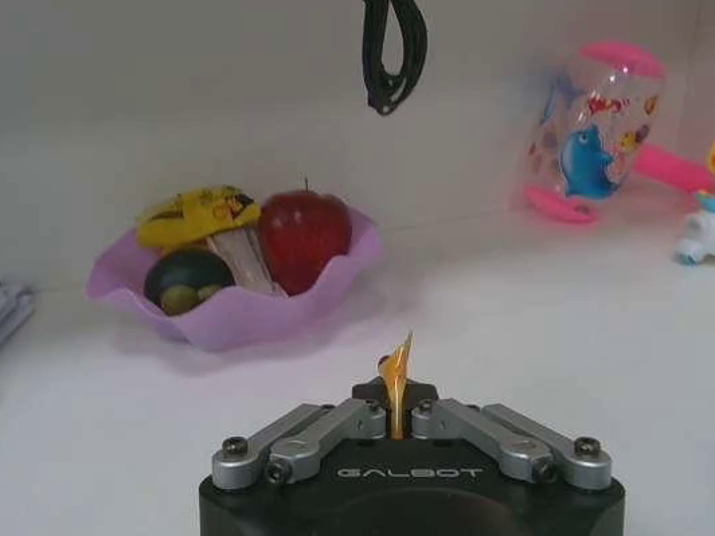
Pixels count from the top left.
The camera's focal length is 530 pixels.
What's the z-distance of the surface at (6, 229) from the camera? In cm, please.
About 47.3 centimeters.
What's the z-distance of the surface at (196, 421) from the camera? In cm, please.
About 31.7 centimeters.
What's the z-distance of the surface at (127, 40) from the camera? In cm, please.
About 44.5 centimeters.
